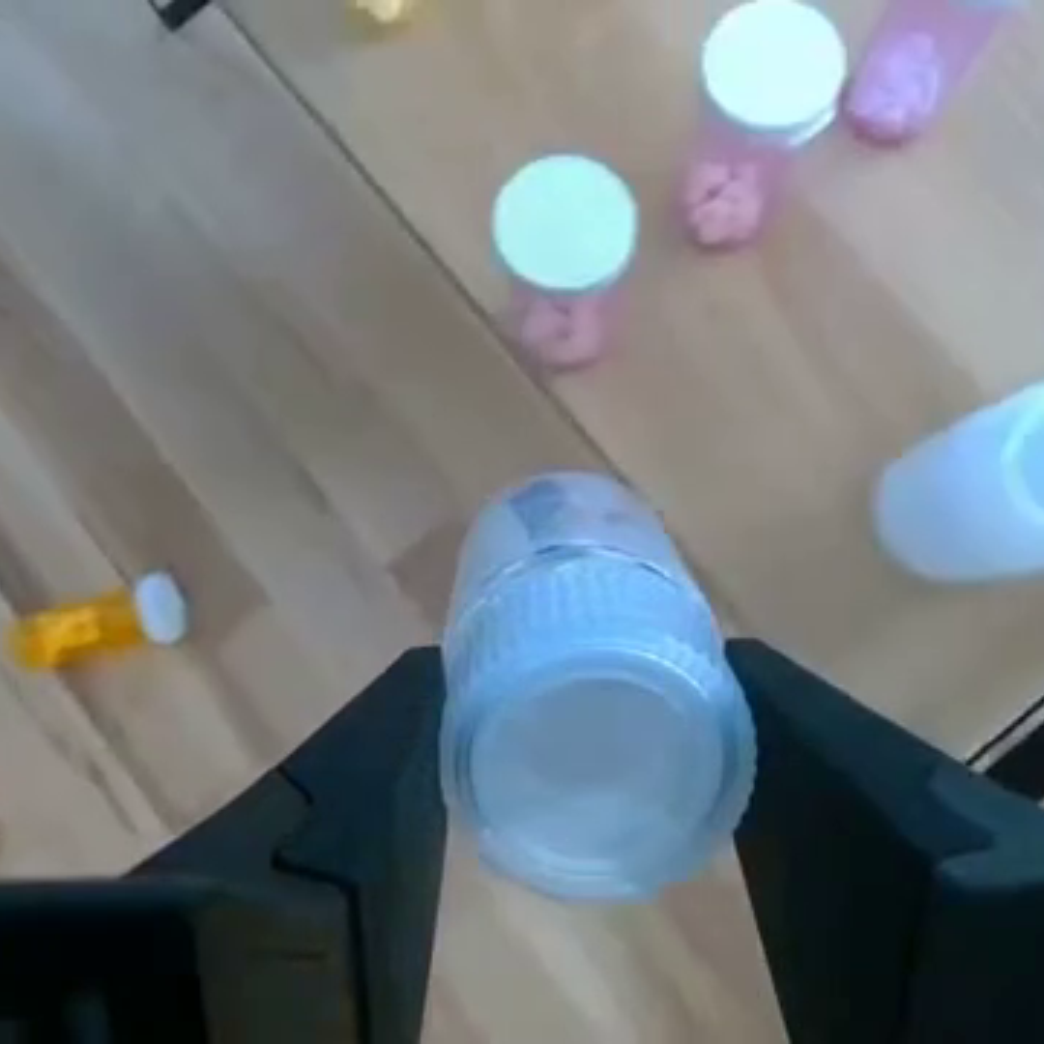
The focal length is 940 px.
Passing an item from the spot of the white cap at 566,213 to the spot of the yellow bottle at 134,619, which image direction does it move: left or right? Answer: left
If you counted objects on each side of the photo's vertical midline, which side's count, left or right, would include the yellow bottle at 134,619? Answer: left
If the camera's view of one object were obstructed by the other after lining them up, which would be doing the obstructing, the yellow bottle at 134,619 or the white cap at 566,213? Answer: the white cap
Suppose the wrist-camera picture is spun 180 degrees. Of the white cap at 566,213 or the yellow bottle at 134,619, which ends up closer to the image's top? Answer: the yellow bottle
